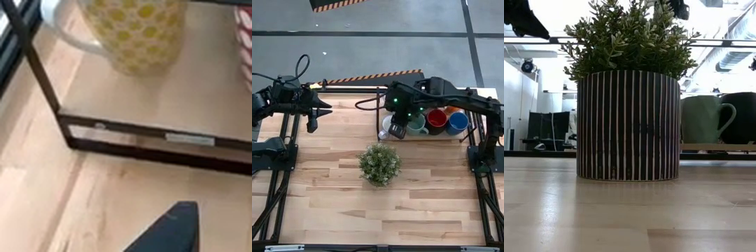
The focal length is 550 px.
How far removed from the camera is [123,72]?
0.44 metres

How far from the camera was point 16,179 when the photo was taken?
1.508 ft

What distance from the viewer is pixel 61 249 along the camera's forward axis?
0.42 metres

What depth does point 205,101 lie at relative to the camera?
0.42 meters

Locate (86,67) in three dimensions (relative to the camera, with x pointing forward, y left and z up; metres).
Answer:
(0.456, 0.031, 0.048)

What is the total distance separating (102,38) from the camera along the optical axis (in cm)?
41.3

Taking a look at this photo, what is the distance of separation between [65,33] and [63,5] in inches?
0.89

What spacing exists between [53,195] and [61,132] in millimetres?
50

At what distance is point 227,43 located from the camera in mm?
450

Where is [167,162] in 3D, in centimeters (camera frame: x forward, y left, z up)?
(44.5, -3.5, -3.0)

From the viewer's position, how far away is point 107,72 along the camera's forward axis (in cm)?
44.9

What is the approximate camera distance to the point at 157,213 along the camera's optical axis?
1.377 ft

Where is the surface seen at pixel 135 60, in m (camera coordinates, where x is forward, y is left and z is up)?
(0.426, -0.009, 0.050)

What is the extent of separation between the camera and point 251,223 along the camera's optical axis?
0.40 metres
